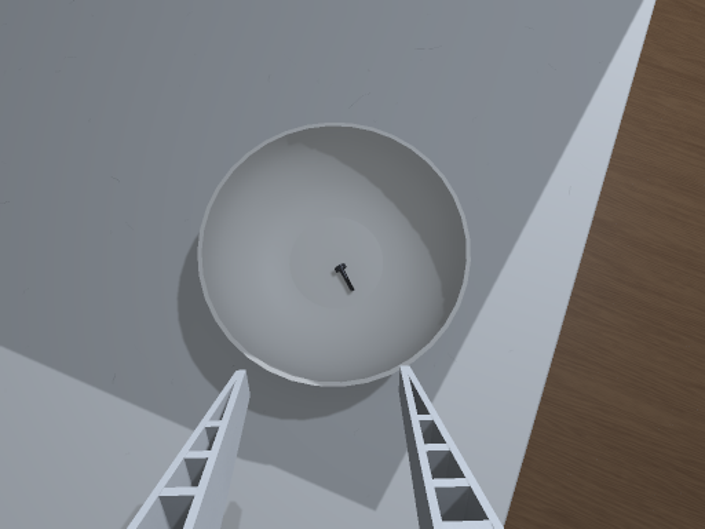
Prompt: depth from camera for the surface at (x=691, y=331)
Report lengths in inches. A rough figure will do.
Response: 41

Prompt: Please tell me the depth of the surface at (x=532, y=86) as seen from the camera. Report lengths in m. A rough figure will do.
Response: 0.39

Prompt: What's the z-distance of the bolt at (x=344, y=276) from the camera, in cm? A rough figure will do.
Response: 34

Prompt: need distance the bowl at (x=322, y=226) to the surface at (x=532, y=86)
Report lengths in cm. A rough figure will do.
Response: 24

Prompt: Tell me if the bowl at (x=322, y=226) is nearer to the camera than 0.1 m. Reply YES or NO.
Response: NO

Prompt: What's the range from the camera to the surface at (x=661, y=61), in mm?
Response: 1213

